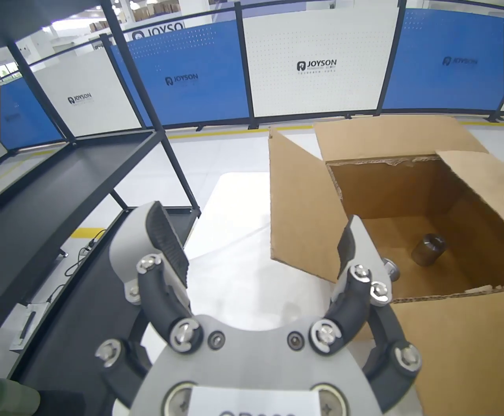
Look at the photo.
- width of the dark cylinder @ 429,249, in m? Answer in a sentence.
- A grasp on the dark cylinder @ 429,249 requires a jaw opening of about 0.041 metres.
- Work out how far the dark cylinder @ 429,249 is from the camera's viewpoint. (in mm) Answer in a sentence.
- The dark cylinder @ 429,249 is at a depth of 303 millimetres.
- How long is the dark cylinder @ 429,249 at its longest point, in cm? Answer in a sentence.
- The estimate for the length of the dark cylinder @ 429,249 is 6.3 centimetres.
